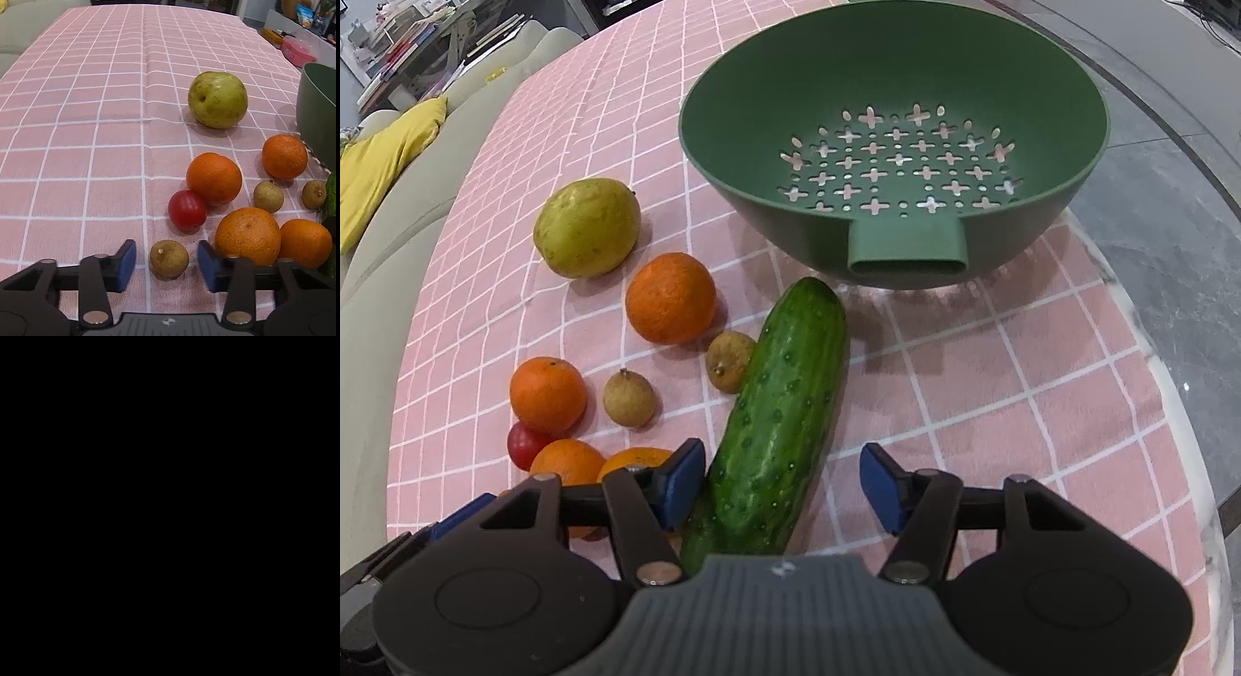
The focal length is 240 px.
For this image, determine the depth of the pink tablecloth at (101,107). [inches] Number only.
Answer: 10.5
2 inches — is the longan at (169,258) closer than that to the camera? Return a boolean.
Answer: false
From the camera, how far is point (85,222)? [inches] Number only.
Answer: 6.8
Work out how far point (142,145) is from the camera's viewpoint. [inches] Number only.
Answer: 9.1
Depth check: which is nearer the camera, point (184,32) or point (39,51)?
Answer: point (39,51)
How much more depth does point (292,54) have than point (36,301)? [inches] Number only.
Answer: 62.1
